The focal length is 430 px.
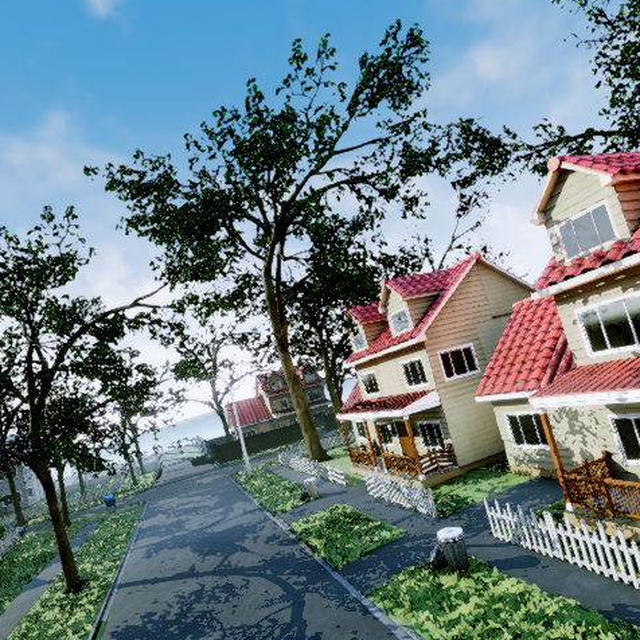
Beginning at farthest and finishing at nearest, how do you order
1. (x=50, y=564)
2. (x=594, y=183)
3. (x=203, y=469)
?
1. (x=203, y=469)
2. (x=50, y=564)
3. (x=594, y=183)

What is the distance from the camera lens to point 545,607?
7838 mm

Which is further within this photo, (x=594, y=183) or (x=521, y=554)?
(x=594, y=183)

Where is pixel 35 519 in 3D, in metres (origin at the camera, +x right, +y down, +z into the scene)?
(-27.85, 19.69, 40.84)

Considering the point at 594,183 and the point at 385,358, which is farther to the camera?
the point at 385,358

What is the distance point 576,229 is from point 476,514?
9.12 metres

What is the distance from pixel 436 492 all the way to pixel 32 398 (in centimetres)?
1658

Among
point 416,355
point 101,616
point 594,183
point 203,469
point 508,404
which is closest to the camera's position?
point 594,183

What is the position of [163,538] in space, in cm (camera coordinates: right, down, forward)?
(-805, 1130, 2136)

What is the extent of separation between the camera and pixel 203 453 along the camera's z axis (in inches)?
2806

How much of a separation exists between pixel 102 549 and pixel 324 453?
51.0 ft

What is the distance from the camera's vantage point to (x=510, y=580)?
29.9ft

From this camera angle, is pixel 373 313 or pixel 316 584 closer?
pixel 316 584

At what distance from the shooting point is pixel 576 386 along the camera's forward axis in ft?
35.1

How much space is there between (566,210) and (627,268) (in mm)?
2315

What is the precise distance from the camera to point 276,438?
2051 inches

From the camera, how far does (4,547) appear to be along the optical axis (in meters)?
26.8

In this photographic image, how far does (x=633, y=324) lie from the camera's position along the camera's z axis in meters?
10.8

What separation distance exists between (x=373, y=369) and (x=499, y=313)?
7311 mm

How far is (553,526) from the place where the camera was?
379 inches

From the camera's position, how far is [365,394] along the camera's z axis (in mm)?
25903

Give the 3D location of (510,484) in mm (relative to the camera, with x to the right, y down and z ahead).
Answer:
(7010, 6115, 15438)

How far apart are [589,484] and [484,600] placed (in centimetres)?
493
